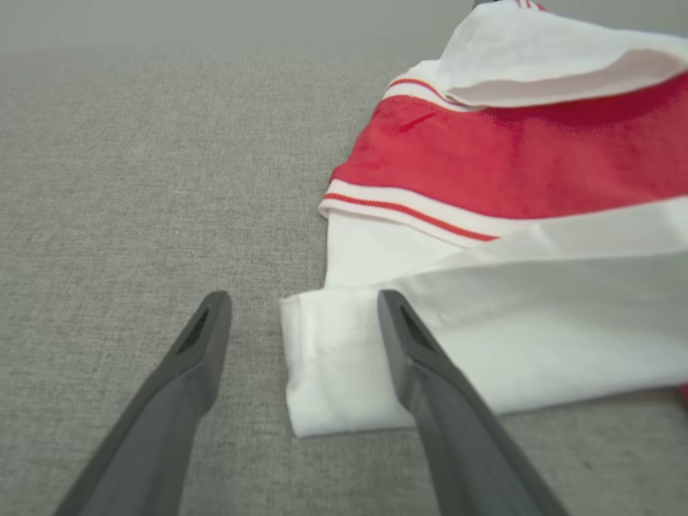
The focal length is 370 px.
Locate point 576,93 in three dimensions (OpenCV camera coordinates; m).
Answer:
(0.091, -0.064, 0.151)

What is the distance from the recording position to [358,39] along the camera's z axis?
57.9 cm

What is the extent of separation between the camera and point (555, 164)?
5.84 inches

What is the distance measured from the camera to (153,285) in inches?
4.63

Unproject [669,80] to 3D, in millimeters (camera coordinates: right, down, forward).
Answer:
(116, -63, 137)

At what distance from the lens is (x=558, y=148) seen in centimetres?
15.2

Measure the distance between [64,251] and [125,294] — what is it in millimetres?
34

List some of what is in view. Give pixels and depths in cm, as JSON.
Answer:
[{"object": "cuff", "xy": [328, 364], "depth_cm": 9.8}]

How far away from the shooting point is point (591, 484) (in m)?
0.10

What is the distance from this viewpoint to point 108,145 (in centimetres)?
16.8

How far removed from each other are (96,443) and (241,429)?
0.04 meters

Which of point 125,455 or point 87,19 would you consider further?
point 87,19

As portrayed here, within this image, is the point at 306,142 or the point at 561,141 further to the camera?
the point at 306,142

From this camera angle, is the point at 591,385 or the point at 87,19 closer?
the point at 591,385

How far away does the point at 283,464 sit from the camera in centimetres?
8.9

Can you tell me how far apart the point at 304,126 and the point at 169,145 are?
6.6 cm

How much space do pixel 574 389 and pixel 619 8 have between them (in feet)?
2.31

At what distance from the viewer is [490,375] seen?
3.90 inches
